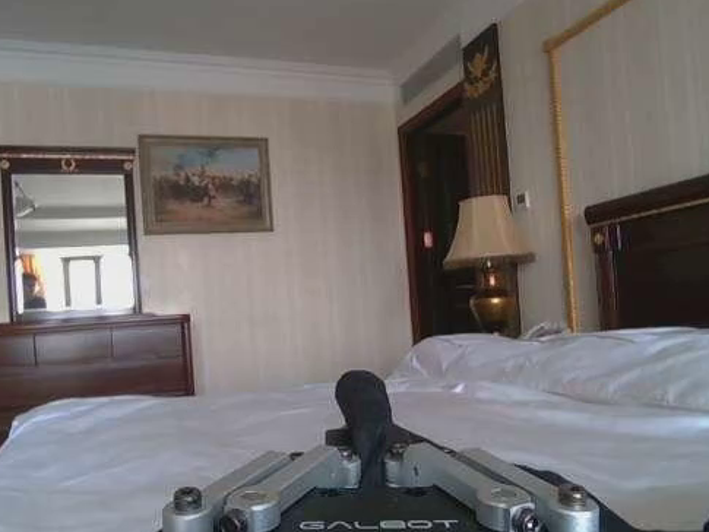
**Please report the distance between the lens and point (117, 171).
Options: 1.82 m | 3.38 m**
3.38 m

**point (660, 313) further than 4 m from cam
Options: No | Yes**
No

**Determine the distance from point (377, 339) to point (233, 341).
Options: 0.16 m | 0.29 m | 0.99 m | 0.54 m**
0.99 m

